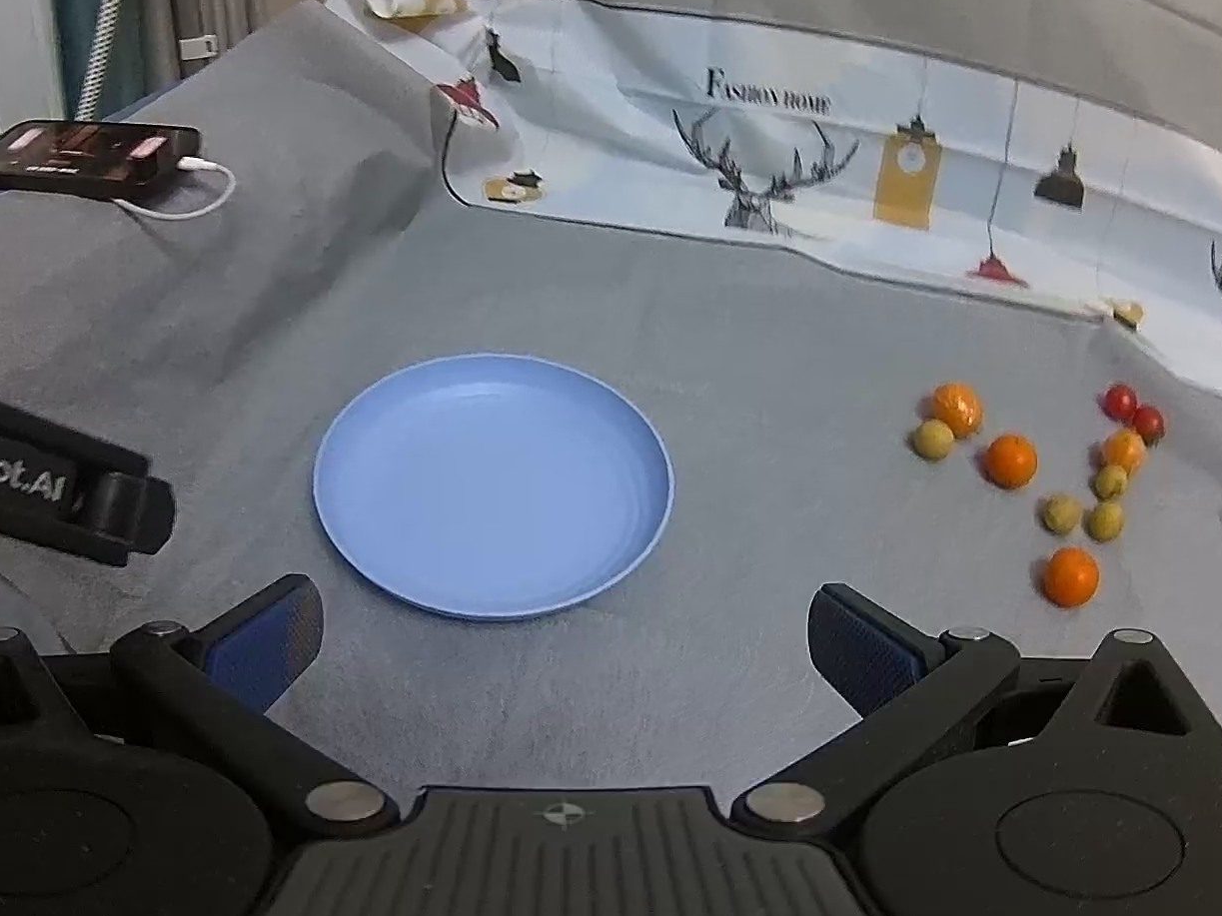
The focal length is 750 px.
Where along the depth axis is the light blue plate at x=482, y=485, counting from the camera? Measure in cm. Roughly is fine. 42 cm
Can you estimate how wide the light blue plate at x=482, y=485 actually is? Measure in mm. 197 mm
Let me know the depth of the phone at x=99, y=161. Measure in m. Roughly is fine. 0.37 m
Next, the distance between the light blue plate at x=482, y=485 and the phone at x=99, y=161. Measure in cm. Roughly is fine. 31 cm
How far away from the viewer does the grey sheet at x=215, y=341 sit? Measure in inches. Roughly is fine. 17 in
